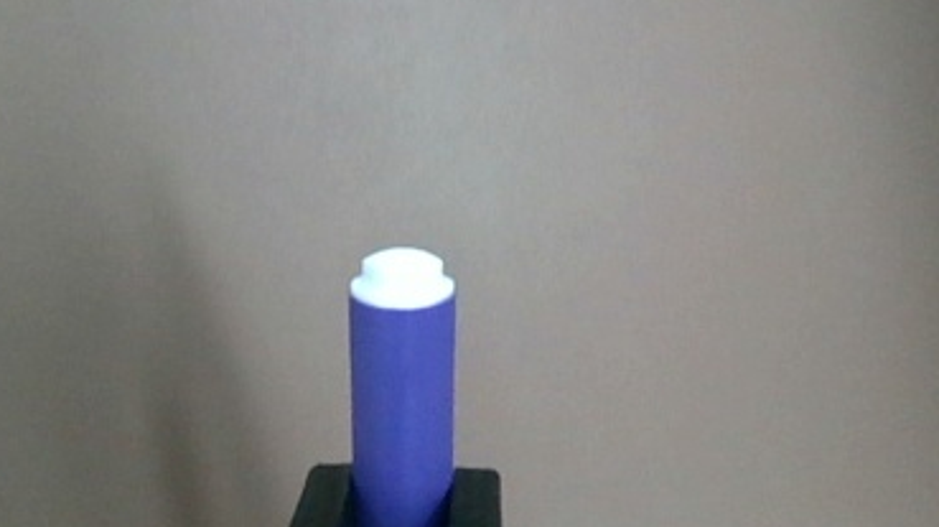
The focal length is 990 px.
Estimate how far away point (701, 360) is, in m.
0.44
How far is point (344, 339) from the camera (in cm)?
41.5
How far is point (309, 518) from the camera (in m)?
0.14
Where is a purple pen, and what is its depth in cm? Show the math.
Position in the image: (400, 388)
Edges: (354, 501), (446, 501)
Size in the image = 446 − 354 = 92 px
Actual size ≈ 1.4 cm
Distance = focal length × actual size / size in the image = 990 × 1.4 / 92 = 15.1 cm
